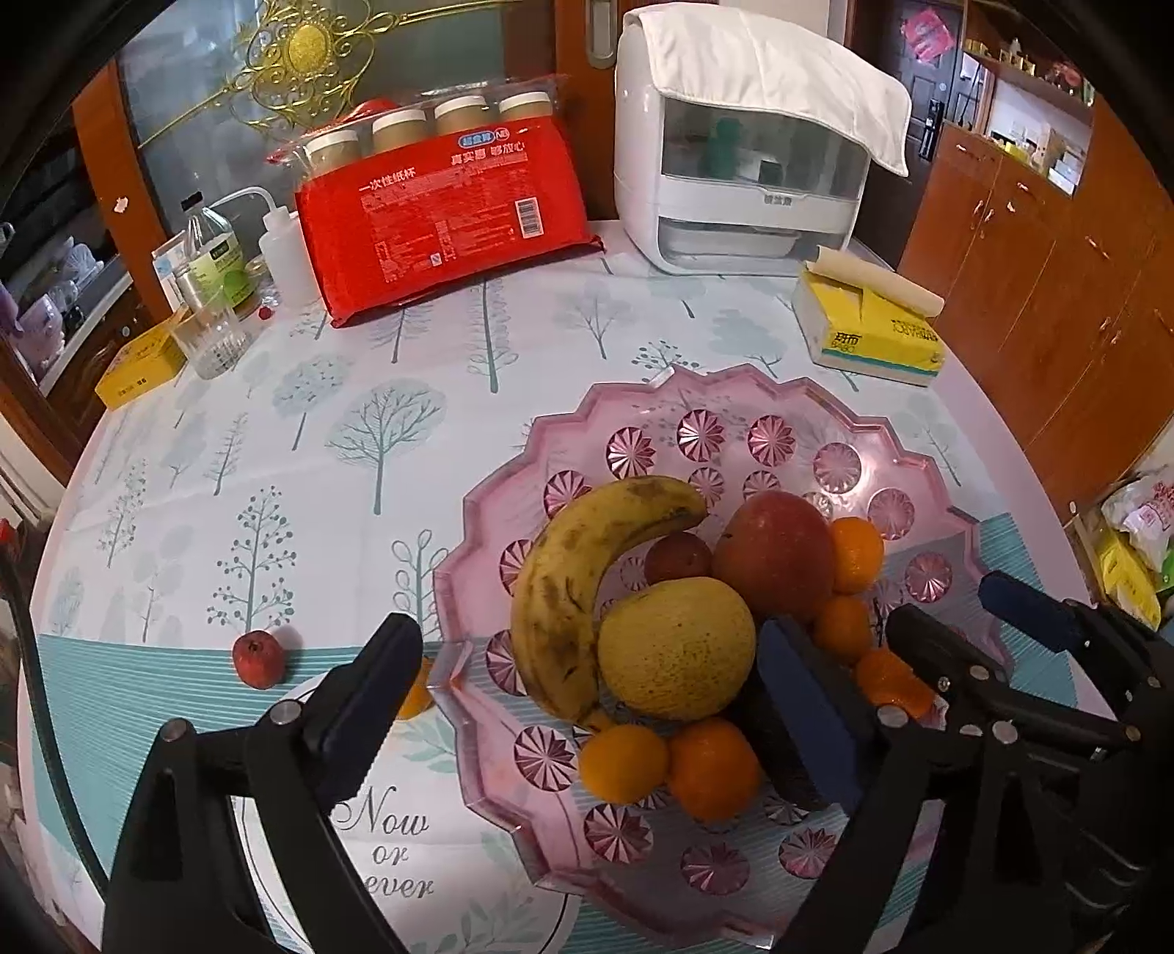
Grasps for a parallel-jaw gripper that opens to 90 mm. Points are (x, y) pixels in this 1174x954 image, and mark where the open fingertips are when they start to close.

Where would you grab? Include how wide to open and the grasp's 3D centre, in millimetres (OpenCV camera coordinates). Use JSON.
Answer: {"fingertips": [[258, 706], [283, 622]], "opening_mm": 56, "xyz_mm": [-185, 98, 205]}

